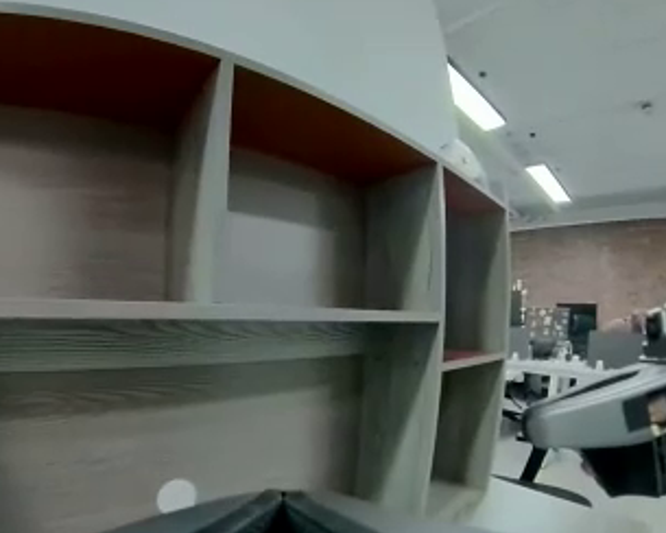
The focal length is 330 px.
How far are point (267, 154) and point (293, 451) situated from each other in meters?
0.410

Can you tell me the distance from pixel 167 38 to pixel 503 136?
154.76 inches

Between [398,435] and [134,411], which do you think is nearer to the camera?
[134,411]

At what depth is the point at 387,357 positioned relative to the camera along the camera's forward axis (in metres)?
0.482

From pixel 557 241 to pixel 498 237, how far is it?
4.991 m

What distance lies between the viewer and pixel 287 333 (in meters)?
0.403

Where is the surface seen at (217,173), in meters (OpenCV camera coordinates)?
(-0.085, -0.073, 0.240)

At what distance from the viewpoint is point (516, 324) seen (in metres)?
2.542

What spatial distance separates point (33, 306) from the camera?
0.144m

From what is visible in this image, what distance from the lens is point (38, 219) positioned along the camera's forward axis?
243 millimetres

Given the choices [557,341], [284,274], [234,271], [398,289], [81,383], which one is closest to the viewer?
[81,383]

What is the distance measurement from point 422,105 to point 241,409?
0.722m

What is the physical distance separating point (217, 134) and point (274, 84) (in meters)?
0.089

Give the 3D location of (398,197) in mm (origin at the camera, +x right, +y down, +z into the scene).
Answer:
(98, -104, 506)

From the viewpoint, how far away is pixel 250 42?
1.455 feet

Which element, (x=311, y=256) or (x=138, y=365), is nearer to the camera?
(x=138, y=365)

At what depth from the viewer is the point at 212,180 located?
0.789 ft

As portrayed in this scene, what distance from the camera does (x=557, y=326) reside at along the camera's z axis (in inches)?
95.07

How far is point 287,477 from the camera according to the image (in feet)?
1.307

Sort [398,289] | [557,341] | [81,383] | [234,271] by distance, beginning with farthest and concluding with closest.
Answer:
[557,341]
[398,289]
[234,271]
[81,383]

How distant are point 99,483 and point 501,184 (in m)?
5.048

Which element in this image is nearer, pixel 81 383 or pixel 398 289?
pixel 81 383

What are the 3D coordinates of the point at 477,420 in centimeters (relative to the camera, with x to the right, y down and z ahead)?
(30.0, 29.5, 60.5)
